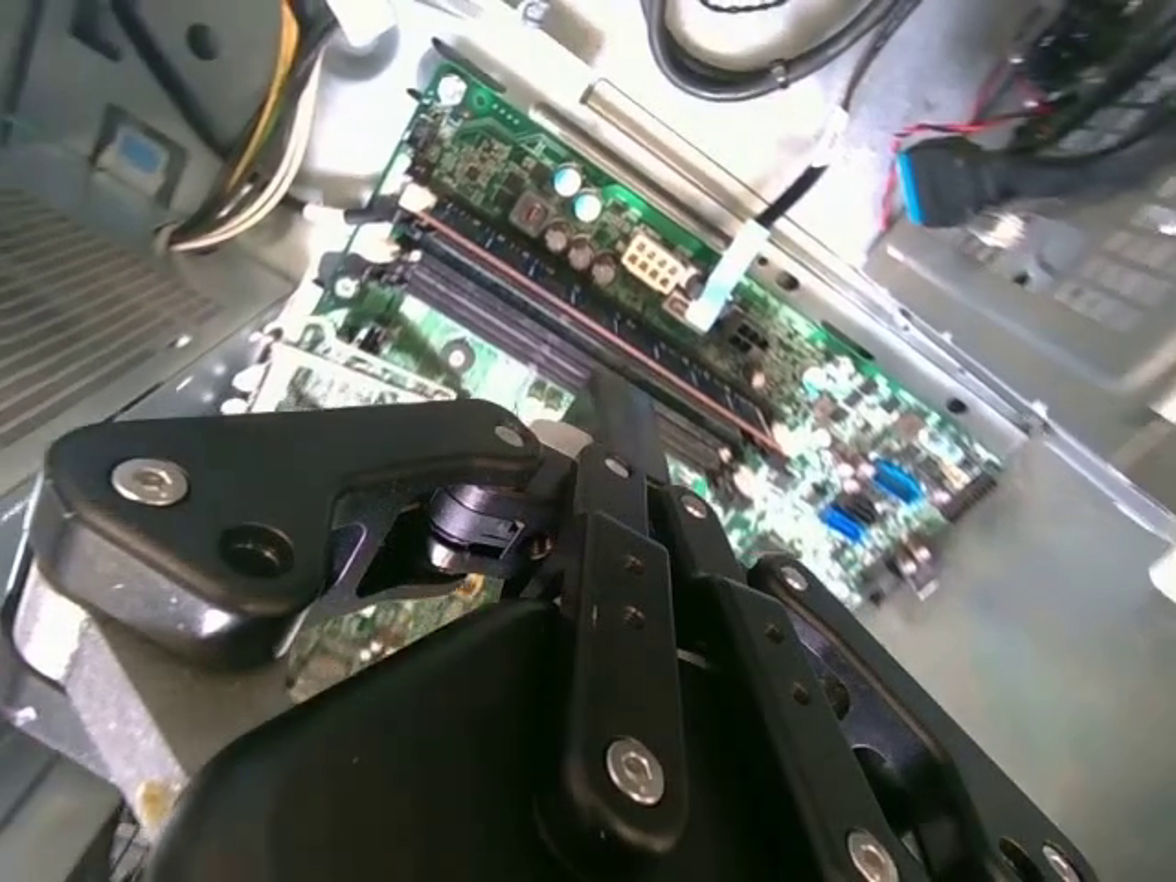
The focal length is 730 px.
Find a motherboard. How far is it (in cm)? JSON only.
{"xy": [533, 274], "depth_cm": 22.1}
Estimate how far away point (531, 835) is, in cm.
6.1
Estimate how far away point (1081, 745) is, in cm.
20.3
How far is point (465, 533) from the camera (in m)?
0.11
